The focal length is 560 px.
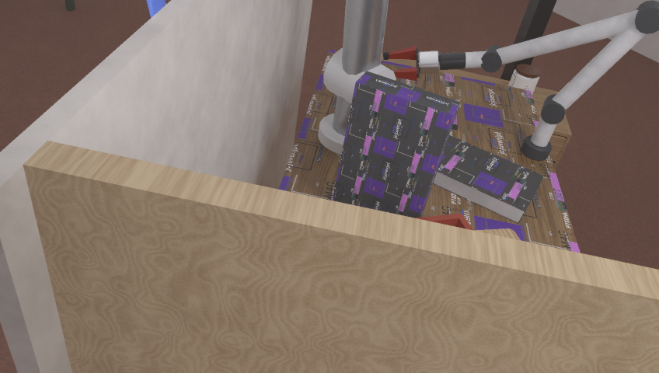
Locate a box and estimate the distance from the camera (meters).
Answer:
[392, 145], 0.977 meters

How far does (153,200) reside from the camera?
0.807 ft

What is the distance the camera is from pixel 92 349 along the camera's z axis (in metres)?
0.324

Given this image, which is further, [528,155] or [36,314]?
[528,155]

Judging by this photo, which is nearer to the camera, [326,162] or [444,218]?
[444,218]

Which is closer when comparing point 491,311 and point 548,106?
point 491,311

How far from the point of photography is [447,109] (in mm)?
910

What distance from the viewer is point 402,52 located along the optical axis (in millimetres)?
1451

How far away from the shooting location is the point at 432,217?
1018 millimetres

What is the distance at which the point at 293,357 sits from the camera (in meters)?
0.300

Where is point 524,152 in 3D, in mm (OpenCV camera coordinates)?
(486, -84, 1379)

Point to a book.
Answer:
(486, 179)

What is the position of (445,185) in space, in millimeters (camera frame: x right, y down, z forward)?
(255, -3, 1219)

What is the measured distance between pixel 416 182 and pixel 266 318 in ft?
2.432

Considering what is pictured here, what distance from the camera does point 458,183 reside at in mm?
1200

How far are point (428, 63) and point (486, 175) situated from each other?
351 mm

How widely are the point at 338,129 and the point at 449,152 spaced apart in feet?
0.858

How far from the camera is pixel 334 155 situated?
1262mm

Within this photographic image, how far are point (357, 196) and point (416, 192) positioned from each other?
12.0cm
